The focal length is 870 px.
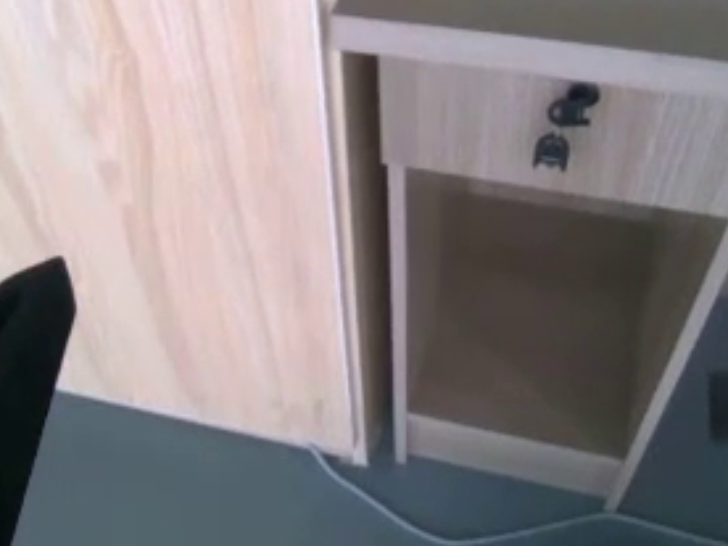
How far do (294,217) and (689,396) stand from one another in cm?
70.6

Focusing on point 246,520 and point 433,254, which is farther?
point 246,520

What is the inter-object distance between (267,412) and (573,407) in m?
0.366

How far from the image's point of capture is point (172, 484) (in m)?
1.123

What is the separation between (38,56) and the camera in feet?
2.244

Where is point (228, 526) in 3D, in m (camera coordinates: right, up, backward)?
(-0.177, -0.326, -1.083)

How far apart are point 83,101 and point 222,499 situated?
0.594 meters

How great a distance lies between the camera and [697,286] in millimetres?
773

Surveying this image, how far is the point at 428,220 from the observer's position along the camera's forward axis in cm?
88.8

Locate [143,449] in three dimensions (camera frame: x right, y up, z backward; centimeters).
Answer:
(-30.5, -24.3, -115.6)

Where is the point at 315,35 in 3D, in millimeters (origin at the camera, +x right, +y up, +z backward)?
(-36, 164, -610)

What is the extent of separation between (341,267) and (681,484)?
1.986 ft

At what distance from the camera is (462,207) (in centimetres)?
123.2

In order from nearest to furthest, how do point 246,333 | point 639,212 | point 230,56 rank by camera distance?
point 230,56
point 246,333
point 639,212

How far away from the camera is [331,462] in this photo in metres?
1.142

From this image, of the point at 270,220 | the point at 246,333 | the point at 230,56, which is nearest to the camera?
the point at 230,56

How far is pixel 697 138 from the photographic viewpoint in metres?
0.616

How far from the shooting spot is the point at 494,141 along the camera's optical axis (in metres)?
0.656

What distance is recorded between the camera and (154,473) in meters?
1.132

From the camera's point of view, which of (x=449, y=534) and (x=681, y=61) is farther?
(x=449, y=534)

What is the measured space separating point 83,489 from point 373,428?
0.402 m

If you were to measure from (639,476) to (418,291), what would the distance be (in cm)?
44.0
